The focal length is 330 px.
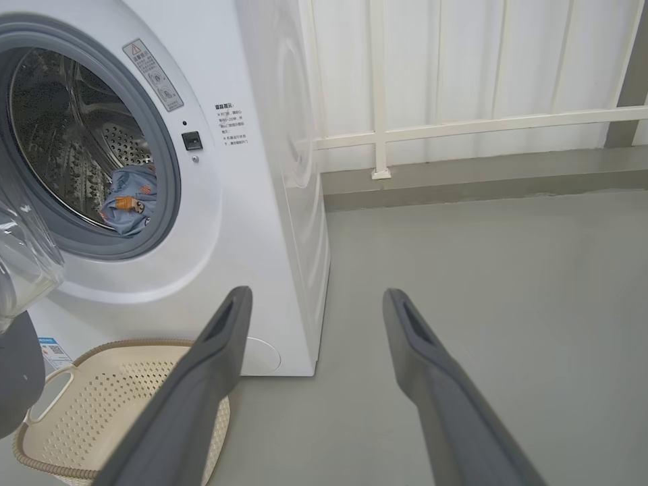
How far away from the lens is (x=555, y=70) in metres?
1.037

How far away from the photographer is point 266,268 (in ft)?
1.516

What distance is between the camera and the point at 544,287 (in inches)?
28.25

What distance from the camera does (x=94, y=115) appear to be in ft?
2.194

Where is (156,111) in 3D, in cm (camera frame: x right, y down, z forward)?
(-19.8, -15.6, 37.8)

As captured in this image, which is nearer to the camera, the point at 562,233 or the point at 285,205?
the point at 285,205

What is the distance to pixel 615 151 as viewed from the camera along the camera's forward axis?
1.145 metres

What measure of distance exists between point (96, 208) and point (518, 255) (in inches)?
36.84

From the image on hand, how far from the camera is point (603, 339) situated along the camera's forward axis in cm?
58.5

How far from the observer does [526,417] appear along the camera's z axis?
1.601 feet

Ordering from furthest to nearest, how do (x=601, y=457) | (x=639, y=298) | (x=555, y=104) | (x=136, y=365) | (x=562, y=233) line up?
(x=555, y=104) > (x=562, y=233) > (x=639, y=298) > (x=136, y=365) > (x=601, y=457)

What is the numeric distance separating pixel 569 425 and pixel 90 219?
0.819 metres

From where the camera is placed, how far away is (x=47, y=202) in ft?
1.670

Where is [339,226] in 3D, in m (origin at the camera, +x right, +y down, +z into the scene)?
(0.050, -0.054, 1.089)

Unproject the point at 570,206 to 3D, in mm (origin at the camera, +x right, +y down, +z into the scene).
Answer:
(727, -107, 994)

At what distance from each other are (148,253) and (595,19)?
4.425 ft

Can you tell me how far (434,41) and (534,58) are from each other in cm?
31.7

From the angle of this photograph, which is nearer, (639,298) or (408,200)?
(639,298)

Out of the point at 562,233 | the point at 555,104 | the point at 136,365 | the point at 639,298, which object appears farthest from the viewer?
the point at 555,104

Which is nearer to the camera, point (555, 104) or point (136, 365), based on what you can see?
point (136, 365)

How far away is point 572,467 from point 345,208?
2.875 ft

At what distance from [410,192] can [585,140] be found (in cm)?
67.5

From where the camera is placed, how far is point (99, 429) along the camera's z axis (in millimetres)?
546
